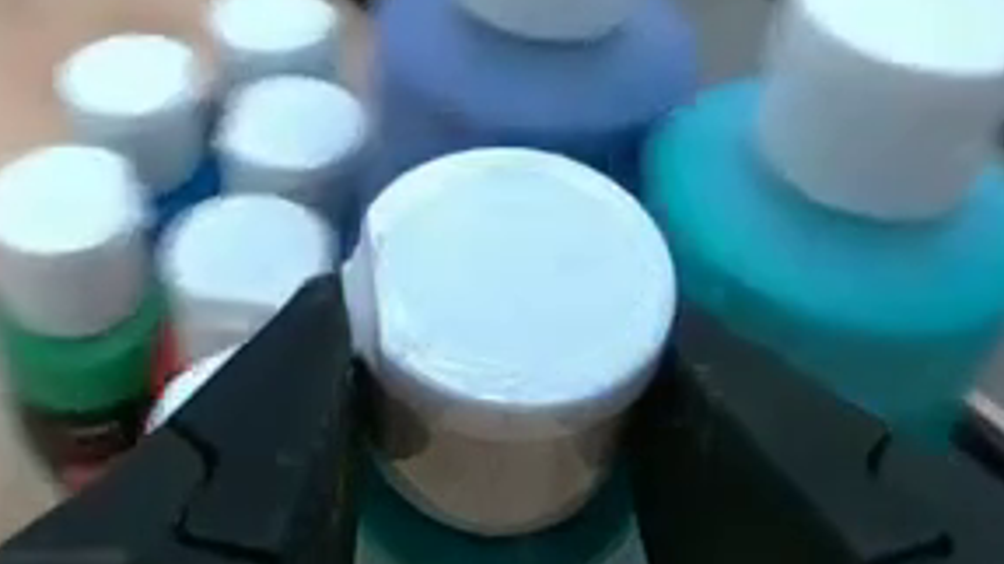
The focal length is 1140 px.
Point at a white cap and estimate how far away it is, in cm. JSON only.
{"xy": [904, 50], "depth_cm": 12.2}
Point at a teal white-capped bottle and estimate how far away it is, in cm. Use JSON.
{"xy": [834, 197], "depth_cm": 13.3}
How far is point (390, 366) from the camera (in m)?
0.09
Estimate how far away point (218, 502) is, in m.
0.07
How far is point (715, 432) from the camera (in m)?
0.08
